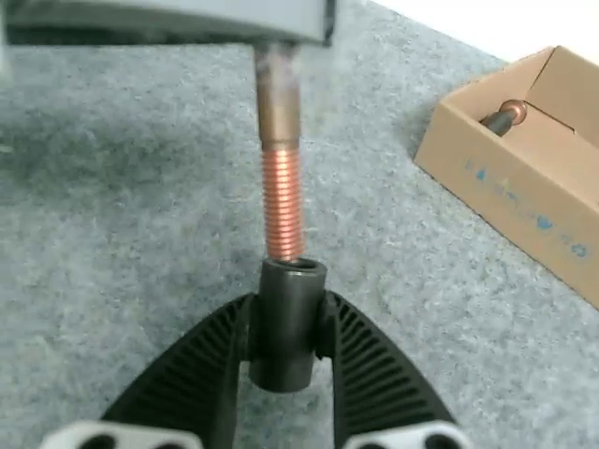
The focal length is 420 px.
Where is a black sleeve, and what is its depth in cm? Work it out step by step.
Position in the image: (287, 319)
Edge pixels: (250, 318), (316, 330)
Size in the image = √((316 - 250)² + (330 - 318)²) = 67 px
Actual size ≈ 1.9 cm
Depth = focal length × actual size / size in the image = 420 × 1.9 / 67 = 11.9 cm
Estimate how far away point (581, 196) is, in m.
0.21
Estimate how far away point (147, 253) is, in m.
0.21
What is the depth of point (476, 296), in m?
0.23
